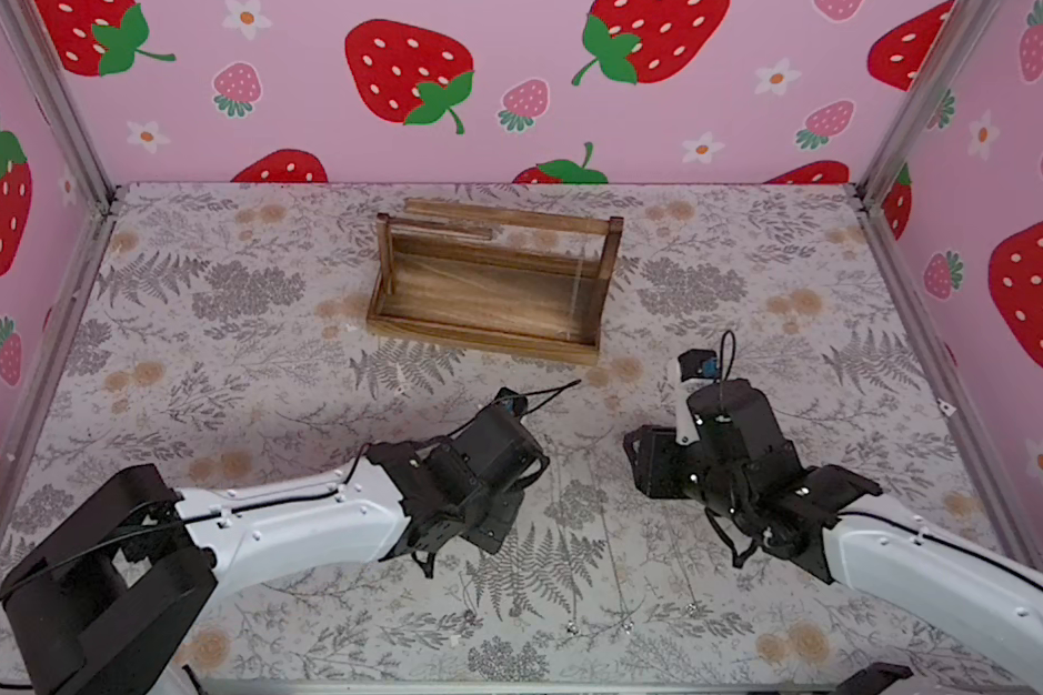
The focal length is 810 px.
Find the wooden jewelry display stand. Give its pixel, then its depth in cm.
(451, 271), 113.6 cm
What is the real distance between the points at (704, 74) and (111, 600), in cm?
97.2
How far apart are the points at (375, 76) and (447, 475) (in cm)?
64.1
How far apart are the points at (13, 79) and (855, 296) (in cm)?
116.3
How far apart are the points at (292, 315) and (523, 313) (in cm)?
31.1
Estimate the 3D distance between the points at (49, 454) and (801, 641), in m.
0.86
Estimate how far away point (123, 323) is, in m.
1.09
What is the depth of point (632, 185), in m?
1.24
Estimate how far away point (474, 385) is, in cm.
102.5
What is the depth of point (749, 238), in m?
1.19
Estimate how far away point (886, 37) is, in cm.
107.9
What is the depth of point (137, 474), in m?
0.48
